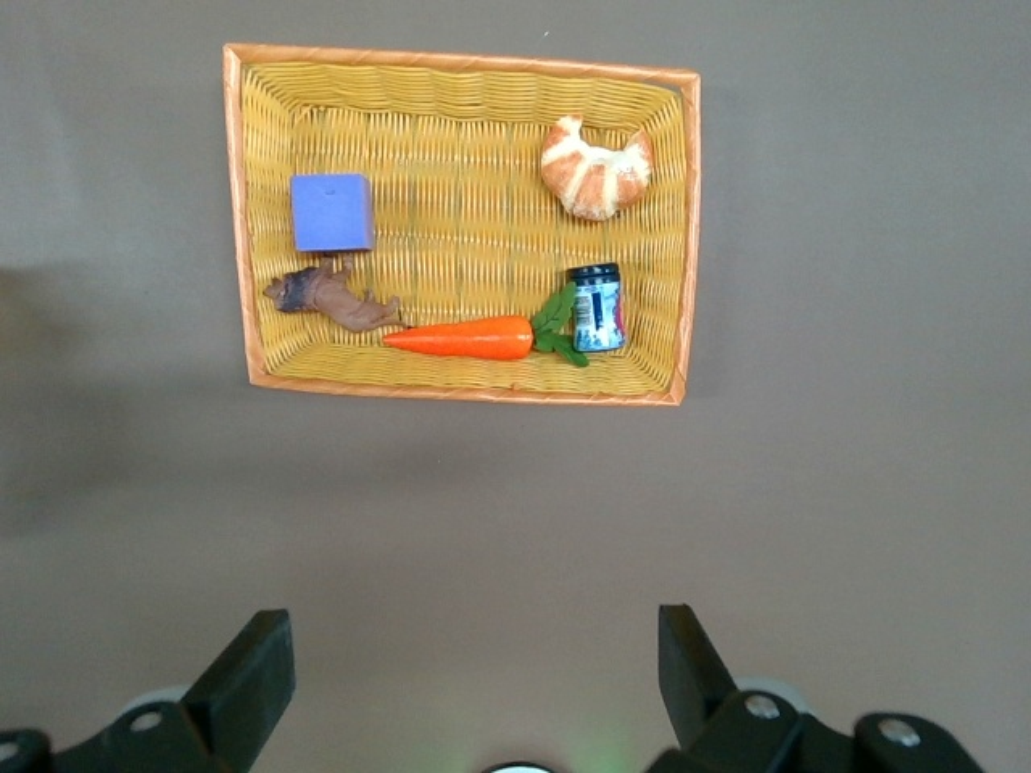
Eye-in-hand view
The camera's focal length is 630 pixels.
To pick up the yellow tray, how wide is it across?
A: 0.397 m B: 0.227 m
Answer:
A
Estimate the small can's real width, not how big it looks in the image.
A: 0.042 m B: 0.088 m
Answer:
A
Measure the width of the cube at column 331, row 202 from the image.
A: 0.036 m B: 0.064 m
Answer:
B
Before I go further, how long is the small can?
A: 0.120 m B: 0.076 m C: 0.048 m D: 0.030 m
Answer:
B
